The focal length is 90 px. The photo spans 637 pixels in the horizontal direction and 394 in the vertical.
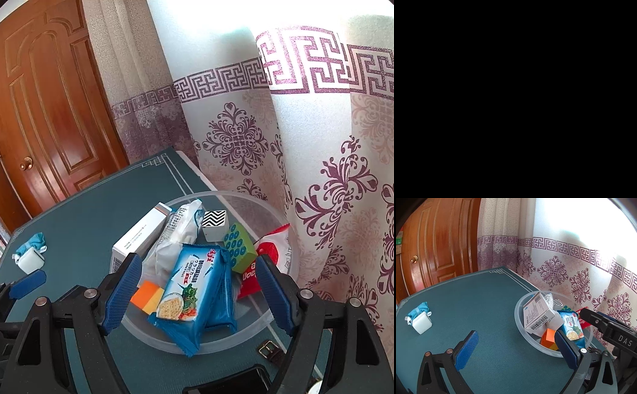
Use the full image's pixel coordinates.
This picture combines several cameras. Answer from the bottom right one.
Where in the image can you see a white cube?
[421,323]

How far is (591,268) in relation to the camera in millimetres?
198

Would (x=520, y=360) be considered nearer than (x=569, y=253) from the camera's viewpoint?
Yes

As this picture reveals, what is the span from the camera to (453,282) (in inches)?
14.83

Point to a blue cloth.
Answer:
[418,310]

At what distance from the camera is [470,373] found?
123mm

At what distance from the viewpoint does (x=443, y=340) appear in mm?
163

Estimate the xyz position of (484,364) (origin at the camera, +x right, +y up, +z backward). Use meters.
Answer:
(-0.064, -0.117, -0.145)

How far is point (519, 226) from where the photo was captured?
1.374 ft

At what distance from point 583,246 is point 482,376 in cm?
46.1

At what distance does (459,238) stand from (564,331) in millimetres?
934

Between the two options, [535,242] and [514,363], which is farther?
[535,242]

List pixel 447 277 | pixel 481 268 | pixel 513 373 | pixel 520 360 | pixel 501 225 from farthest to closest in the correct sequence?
pixel 447 277
pixel 481 268
pixel 501 225
pixel 520 360
pixel 513 373

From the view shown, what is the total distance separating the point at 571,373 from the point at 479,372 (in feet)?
0.62

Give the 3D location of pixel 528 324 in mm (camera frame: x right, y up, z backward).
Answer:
(21, -39, -173)

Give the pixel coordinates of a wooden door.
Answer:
(438, 243)

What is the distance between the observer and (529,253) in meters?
0.43

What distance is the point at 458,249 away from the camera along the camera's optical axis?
0.58 metres

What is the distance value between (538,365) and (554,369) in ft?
0.12

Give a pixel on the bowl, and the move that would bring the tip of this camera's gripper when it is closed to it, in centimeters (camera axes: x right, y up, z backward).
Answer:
(516,315), offset (-0.1, 0.8, -7.7)

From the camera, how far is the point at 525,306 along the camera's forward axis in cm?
24.2
